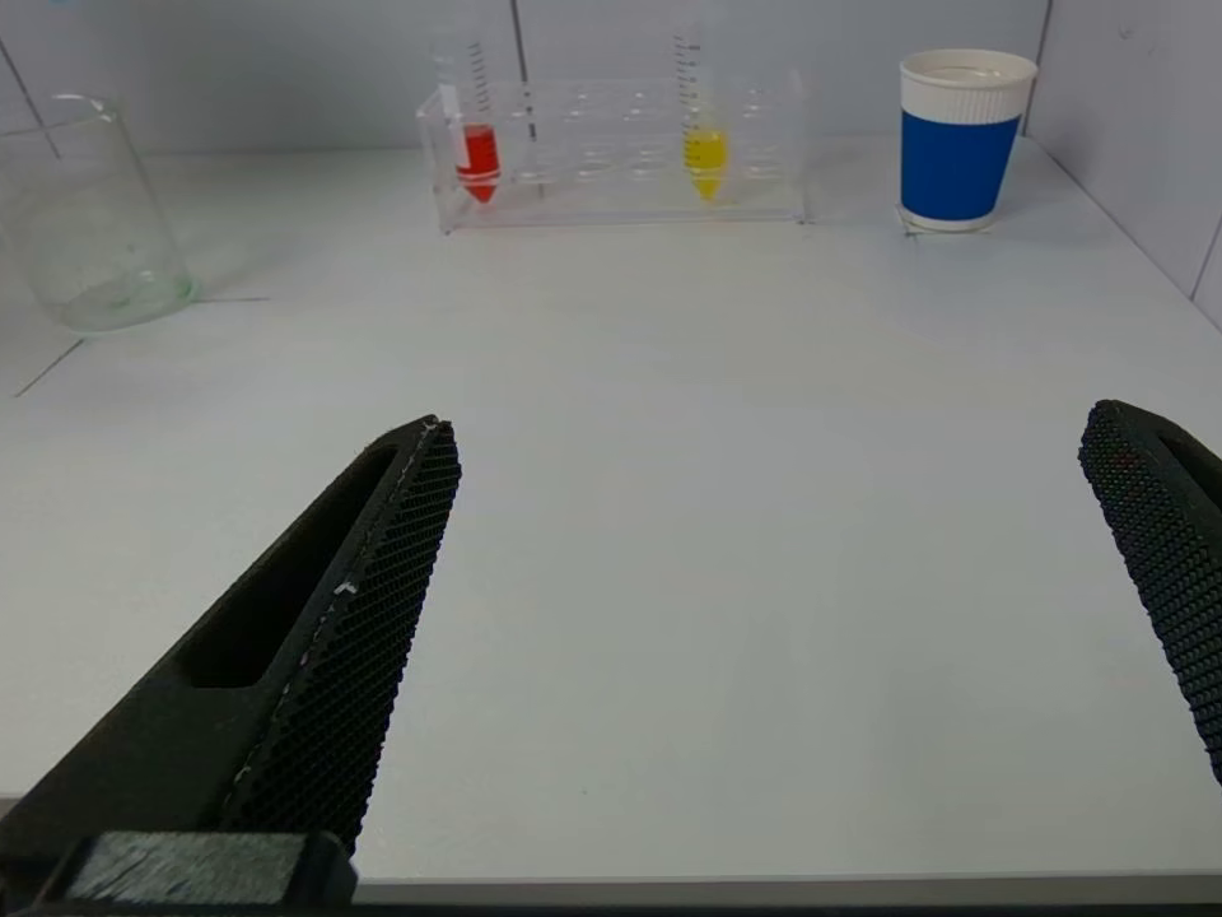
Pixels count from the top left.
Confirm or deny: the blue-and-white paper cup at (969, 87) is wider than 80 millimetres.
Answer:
no
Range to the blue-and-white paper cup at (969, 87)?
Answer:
approximately 44.3 centimetres
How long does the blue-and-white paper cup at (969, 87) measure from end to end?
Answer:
approximately 10.8 centimetres
